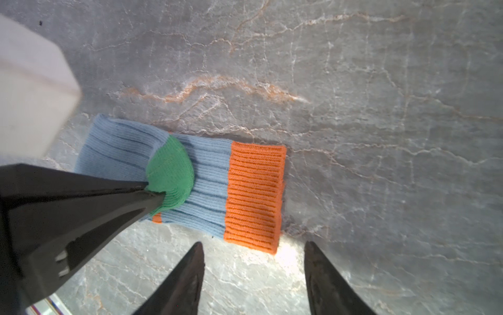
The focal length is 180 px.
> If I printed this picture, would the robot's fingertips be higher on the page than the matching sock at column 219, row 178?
No.
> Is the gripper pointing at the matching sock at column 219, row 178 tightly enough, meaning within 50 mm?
Yes.
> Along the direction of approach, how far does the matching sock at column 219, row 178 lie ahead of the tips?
Roughly 5.3 cm.
